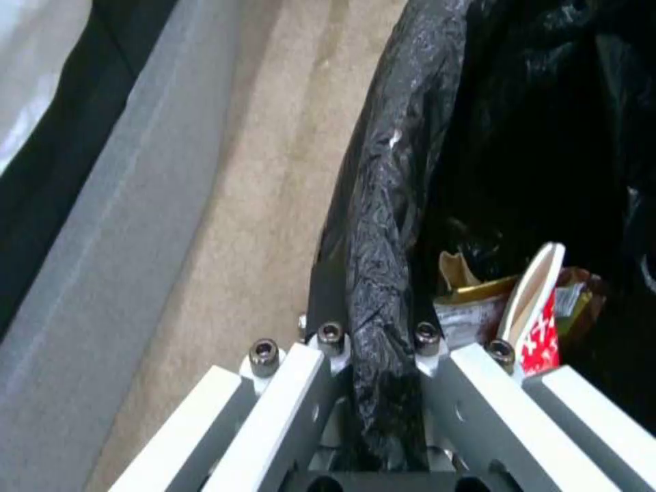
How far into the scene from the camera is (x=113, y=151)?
1.316ft

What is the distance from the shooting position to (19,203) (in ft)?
0.995

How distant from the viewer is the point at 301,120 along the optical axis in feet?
2.126

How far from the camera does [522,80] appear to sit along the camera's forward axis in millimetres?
171

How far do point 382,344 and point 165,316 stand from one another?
504mm

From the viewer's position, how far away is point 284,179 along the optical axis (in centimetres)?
59.5

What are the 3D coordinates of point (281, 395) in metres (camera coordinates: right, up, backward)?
(-0.011, -0.025, -0.078)

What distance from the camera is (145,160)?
42.6cm

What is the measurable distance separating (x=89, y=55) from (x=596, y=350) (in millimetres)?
501

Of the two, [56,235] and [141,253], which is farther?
[141,253]

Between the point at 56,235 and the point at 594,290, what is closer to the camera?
the point at 594,290

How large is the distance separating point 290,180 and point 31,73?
36.7 cm

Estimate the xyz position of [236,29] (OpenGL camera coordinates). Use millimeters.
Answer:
(-203, 361, -723)

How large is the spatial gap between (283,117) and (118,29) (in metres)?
0.307

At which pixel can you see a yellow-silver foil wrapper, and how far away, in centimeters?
(472, 303), 19.6 centimeters

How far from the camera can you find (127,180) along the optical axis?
0.402 m

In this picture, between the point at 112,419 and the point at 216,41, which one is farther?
the point at 216,41

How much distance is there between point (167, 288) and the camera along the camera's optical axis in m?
0.512
